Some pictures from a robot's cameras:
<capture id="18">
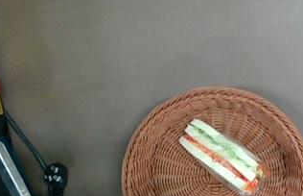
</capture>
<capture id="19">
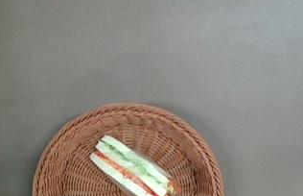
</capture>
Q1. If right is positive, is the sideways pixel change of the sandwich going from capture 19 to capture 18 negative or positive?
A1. positive

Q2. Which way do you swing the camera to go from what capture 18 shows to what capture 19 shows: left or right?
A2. right

